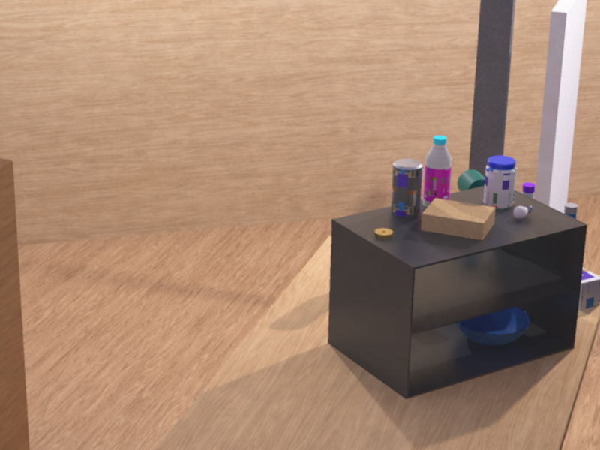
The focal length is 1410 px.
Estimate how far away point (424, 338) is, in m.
3.300
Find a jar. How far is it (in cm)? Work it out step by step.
Pixel: (500, 182)
Opposite edges: (498, 209), (502, 156)
Size in the image = √((502 − 498)² + (209 − 156)²) = 53 px
True size ≈ 12.0 cm
Depth = focal length × true size ÷ size in the image = 1410 × 12.0 ÷ 53 = 319.2 cm
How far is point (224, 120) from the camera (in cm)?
559.5
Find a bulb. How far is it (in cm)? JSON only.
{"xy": [522, 211], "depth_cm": 317.1}
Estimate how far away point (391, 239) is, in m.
3.061
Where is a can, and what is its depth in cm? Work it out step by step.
Pixel: (406, 188)
Opposite edges: (405, 218), (408, 159)
Size in the image = √((408 − 405)² + (218 − 159)²) = 59 px
True size ≈ 13.1 cm
Depth = focal length × true size ÷ size in the image = 1410 × 13.1 ÷ 59 = 313.1 cm
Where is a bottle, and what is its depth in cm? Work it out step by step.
Pixel: (437, 172)
Opposite edges: (436, 197), (439, 136)
Size in the image = √((439 − 436)² + (197 − 136)²) = 61 px
True size ≈ 14.2 cm
Depth = focal length × true size ÷ size in the image = 1410 × 14.2 ÷ 61 = 328.2 cm
